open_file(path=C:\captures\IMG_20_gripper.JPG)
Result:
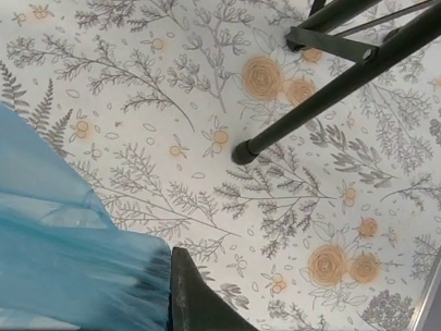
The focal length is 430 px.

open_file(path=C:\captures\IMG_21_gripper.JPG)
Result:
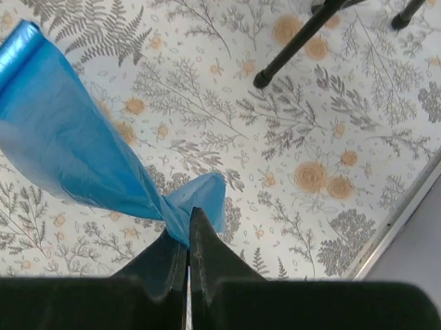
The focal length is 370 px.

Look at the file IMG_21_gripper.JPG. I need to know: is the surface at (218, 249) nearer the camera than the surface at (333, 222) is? yes
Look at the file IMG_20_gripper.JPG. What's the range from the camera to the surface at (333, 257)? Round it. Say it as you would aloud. forty-one centimetres
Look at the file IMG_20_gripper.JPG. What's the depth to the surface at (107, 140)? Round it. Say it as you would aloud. thirty-four centimetres
